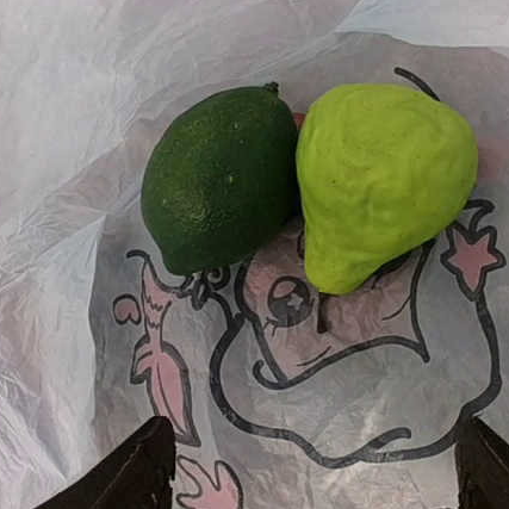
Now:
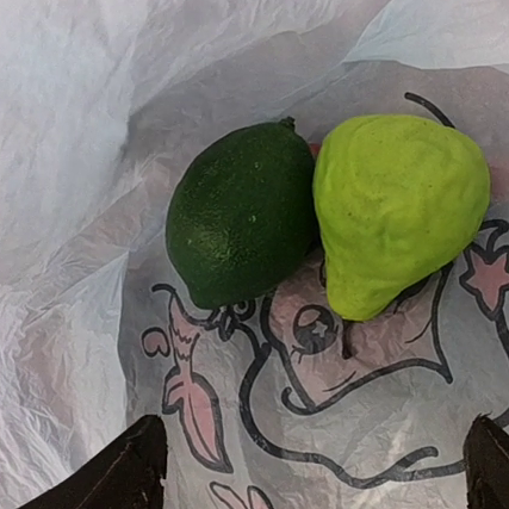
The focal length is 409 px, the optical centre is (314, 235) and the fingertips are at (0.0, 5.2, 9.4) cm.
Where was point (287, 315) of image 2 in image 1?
[262, 285]
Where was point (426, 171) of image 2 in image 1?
[415, 141]
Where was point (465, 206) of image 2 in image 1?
[452, 181]
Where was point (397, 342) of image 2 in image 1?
[374, 319]
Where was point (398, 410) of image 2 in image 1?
[372, 389]
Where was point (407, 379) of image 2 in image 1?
[382, 357]
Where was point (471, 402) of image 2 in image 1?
[447, 383]
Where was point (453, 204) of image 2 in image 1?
[441, 177]
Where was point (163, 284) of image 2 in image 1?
[138, 250]
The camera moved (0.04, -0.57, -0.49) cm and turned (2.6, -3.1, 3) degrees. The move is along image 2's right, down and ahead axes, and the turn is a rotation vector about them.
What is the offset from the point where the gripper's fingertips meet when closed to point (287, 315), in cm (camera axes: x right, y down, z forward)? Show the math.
In image 1: (262, 285)
Lens distortion: small
Without the rotation = (262, 285) rotated by (-2.6, 3.1, -3) degrees = (287, 306)
Parallax in y = 306 - 315 = -9 px, too small to triangulate
Depth ≈ 19.9 cm
Right of the camera = (x - centre x) * depth / focal length = (287 - 314) * 19.9 / 409 = -1.3 cm
Down from the camera = (y - centre y) * depth / focal length = (315 - 235) * 19.9 / 409 = 3.9 cm
Offset = (right, down, depth) - fingertips = (-1.3, 3.9, 19.9) - (0.0, 5.2, 9.4) = (-1.3, -1.3, 10.5) cm
Would the fingertips close on that exact spot? no
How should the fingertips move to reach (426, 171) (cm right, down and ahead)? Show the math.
In image 1: (415, 141)
Lens distortion: too large to triangulate
Depth ≈ 14.0 cm
Right of the camera = (x - centre x) * depth / focal length = (426 - 314) * 14.0 / 409 = 3.8 cm
Down from the camera = (y - centre y) * depth / focal length = (171 - 235) * 14.0 / 409 = -2.2 cm
Offset = (right, down, depth) - fingertips = (3.8, -2.2, 14.0) - (0.0, 5.2, 9.4) = (3.8, -7.4, 4.6) cm
Would the fingertips close on that exact spot? no
